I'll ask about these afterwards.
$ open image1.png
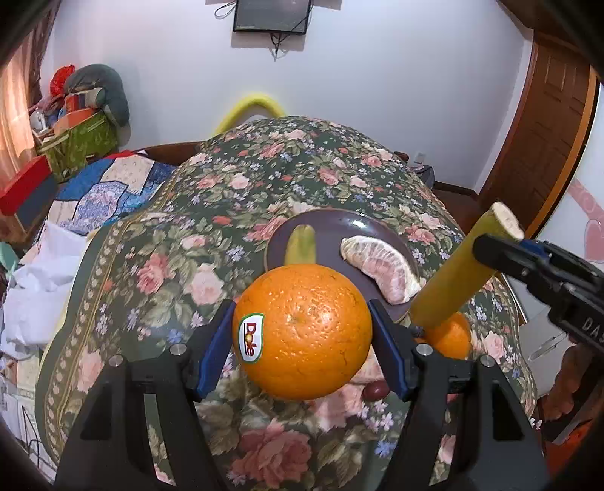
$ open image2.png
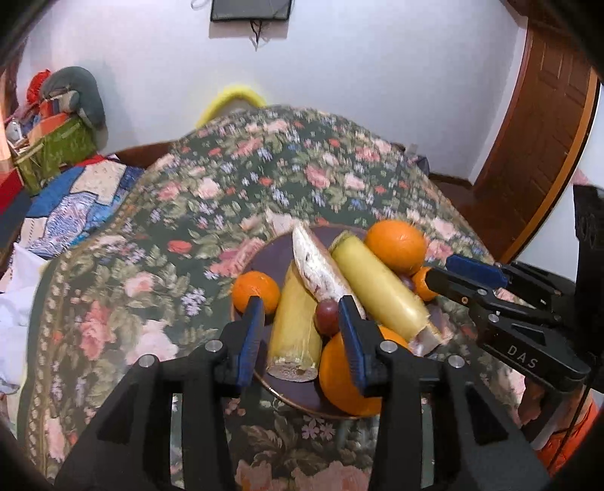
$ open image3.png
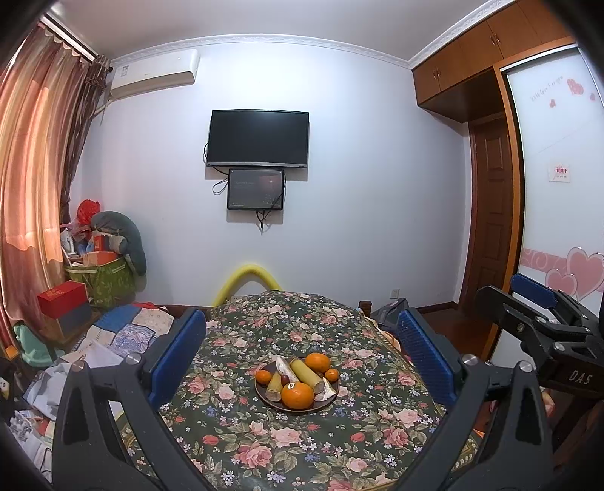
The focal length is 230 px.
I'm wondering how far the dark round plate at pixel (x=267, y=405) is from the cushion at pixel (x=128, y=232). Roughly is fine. About 162 cm.
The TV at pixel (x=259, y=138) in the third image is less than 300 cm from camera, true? Yes.
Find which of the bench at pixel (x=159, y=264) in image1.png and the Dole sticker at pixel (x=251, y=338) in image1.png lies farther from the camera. The bench.
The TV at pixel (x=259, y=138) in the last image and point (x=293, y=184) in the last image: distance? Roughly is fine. About 43 cm.
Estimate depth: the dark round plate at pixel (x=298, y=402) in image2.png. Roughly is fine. About 13 cm.
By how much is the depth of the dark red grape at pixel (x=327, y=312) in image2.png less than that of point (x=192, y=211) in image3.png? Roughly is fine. 144 cm.
